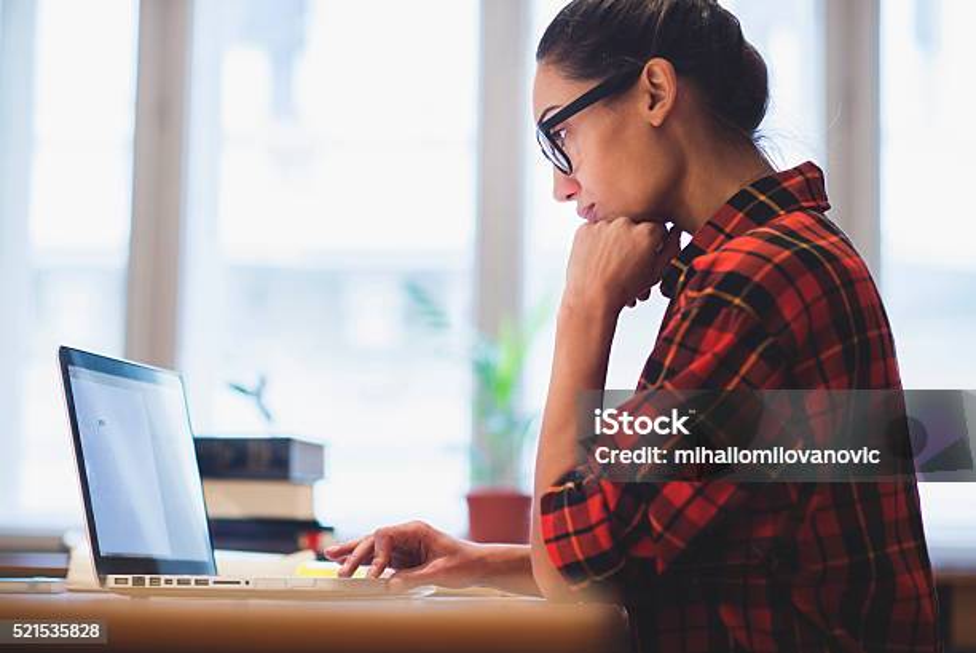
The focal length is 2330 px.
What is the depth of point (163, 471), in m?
2.430
